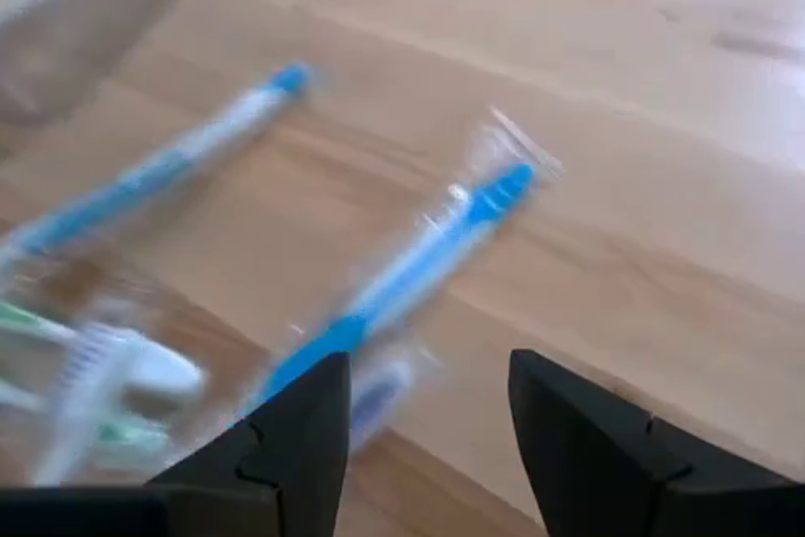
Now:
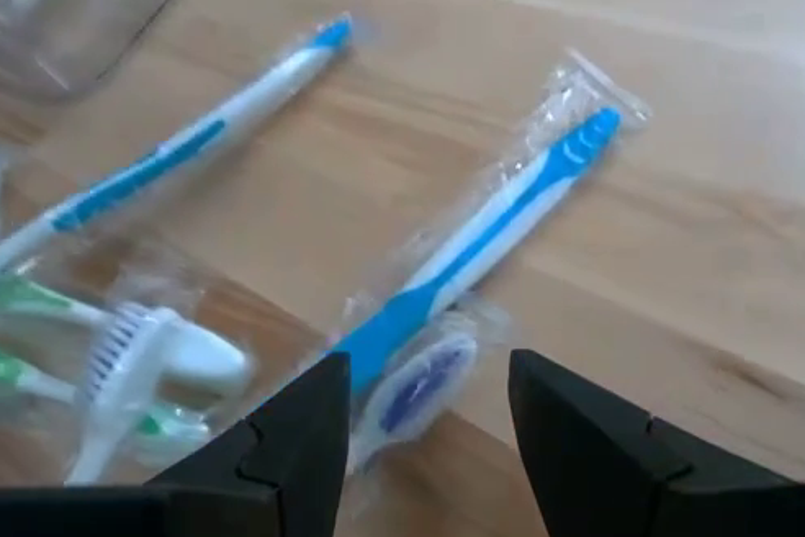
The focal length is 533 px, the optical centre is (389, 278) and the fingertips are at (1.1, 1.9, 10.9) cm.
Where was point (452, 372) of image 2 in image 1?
[387, 390]
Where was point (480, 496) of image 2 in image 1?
[411, 501]
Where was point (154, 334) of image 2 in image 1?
[120, 352]
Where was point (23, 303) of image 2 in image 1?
out of view
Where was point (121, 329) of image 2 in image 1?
[87, 346]
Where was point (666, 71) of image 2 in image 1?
[574, 132]
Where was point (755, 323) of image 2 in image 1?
[634, 352]
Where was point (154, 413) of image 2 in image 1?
[117, 422]
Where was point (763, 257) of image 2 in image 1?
[641, 298]
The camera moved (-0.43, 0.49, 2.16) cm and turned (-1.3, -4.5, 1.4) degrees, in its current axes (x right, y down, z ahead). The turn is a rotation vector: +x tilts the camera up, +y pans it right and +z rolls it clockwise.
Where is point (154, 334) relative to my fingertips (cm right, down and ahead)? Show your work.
Match in image 1: (120, 352)
Lens distortion: small
With the camera's turn undone = (120, 352) rotated by (1.3, 4.5, -1.4) degrees = (173, 343)
Parallax in x = 173 − 154 = 19 px
Pixels from centre = 173 − 389 = -216 px
Depth = (focal length × move right − pixels from centre × move ahead) / parallax = (533 × (-0.43) − (-216) × 2.16) / 19 = (-229.19 − (-466.56)) / 19 = 237.37 / 19 = 12.5 cm
Right of the camera = (x − centre x) × depth / focal length = (154 − 389) × 12.5 / 533 = -5.5 cm
Down from the camera = (y − centre y) × depth / focal length = (334 − 278) × 12.5 / 533 = 1.3 cm
Offset = (right, down, depth) − fingertips = (-5.5, 1.3, 12.5) − (1.1, 1.9, 10.9) = (-6.6, -0.6, 1.6) cm
Between the fingers? no
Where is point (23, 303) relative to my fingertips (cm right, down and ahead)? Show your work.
Match in image 1: out of view, so can't triangulate
Depth by eye ≈ 15.2 cm
Right of the camera ≈ -10.6 cm
Down from the camera ≈ 0.7 cm
Offset = (right, down, depth) − fingertips = (-10.6, 0.7, 15.2) − (1.1, 1.9, 10.9) = (-11.7, -1.2, 4.3) cm
Between the fingers? no
